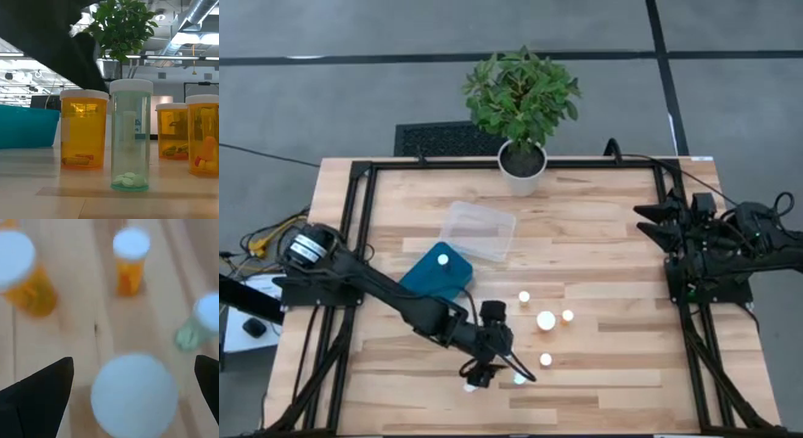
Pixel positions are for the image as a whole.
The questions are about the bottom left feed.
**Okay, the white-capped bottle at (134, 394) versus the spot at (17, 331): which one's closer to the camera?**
The white-capped bottle at (134, 394).

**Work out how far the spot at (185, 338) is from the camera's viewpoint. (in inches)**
6.5 in.

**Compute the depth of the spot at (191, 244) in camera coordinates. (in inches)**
8.2 in.

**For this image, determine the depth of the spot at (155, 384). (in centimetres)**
10.3 cm.

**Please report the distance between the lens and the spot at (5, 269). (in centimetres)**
12.9 cm.

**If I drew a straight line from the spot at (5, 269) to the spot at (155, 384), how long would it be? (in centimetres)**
11.7 cm.

